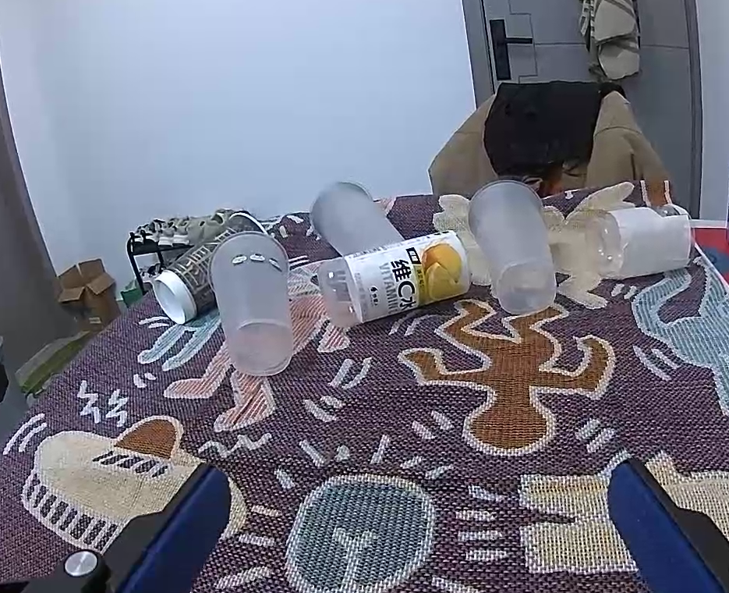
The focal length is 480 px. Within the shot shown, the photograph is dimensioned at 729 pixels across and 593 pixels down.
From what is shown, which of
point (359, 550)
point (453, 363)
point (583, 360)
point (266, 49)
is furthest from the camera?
point (266, 49)

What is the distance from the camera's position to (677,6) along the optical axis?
127.3cm

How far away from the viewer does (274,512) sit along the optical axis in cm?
26.2

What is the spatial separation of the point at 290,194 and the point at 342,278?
5.730 ft

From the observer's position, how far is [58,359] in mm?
2433

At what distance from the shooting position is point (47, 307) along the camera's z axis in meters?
2.547

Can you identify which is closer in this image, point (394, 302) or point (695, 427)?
point (695, 427)

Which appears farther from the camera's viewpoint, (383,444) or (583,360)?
(583,360)

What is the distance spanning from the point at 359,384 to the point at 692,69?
1851 mm

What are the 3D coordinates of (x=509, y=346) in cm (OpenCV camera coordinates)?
(11.4, 3.9, 36.6)

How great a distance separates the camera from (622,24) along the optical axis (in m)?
1.267

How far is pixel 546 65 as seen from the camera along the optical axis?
155.5cm

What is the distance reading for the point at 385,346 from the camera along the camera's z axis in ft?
1.334

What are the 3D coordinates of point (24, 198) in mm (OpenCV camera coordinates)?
(-2067, -614, 2319)

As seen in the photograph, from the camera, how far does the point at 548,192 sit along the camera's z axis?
1.039 meters

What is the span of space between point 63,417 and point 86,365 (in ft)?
0.247

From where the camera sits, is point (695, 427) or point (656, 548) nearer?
point (656, 548)

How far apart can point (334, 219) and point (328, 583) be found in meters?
0.440

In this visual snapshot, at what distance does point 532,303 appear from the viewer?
15.69 inches

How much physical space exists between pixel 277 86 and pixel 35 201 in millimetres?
1852

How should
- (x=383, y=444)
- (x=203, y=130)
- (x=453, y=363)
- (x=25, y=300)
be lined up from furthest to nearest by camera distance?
(x=25, y=300) > (x=203, y=130) > (x=453, y=363) > (x=383, y=444)

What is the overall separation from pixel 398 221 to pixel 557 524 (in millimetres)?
484

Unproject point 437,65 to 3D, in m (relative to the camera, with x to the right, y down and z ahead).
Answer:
(0.260, -0.889, 1.677)
